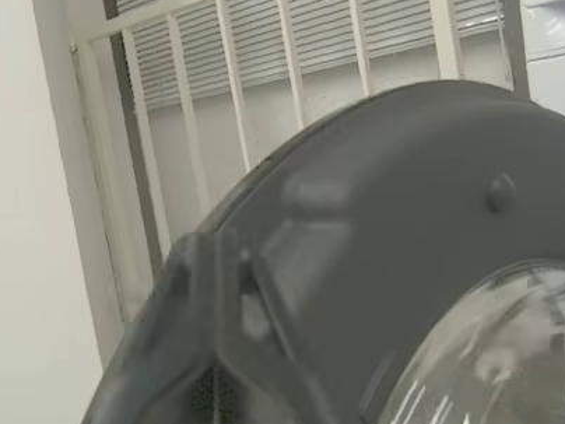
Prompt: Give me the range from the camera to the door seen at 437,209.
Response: 26.2 cm

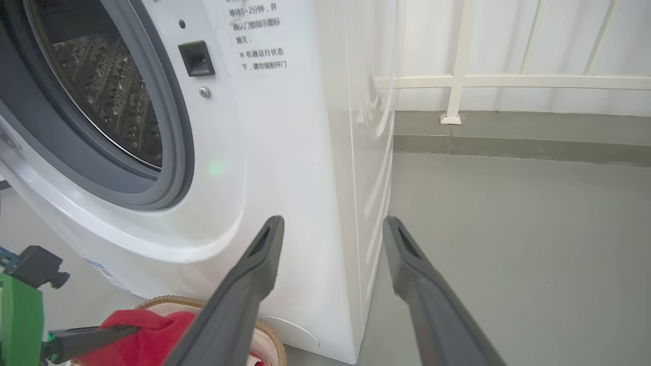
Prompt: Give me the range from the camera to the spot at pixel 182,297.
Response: 39.8 cm

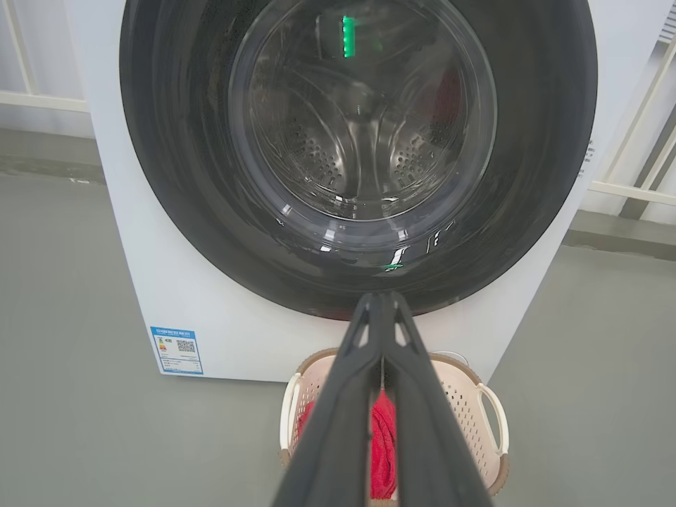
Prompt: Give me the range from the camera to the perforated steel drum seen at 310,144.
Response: 43.9 cm

